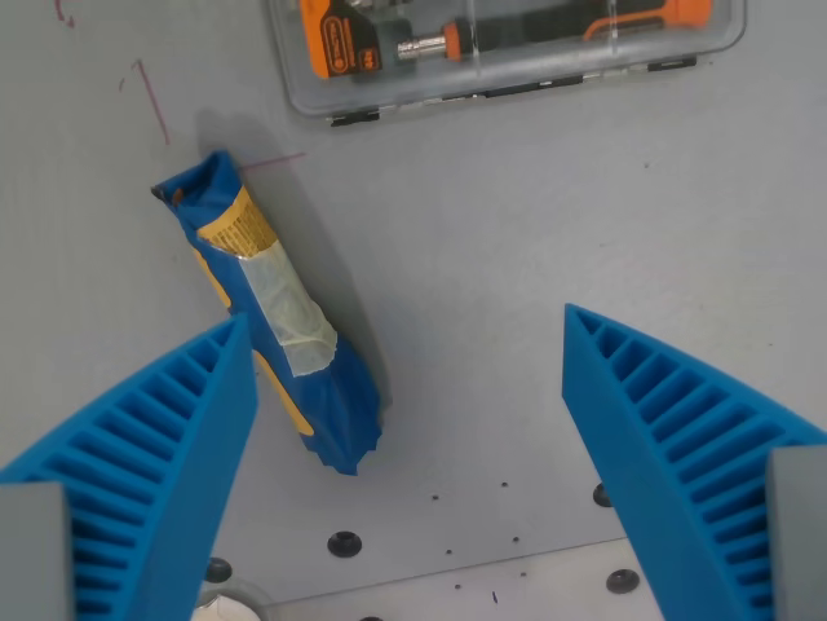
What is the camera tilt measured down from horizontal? 67°
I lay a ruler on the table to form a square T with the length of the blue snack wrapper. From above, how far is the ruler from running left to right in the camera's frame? 18°
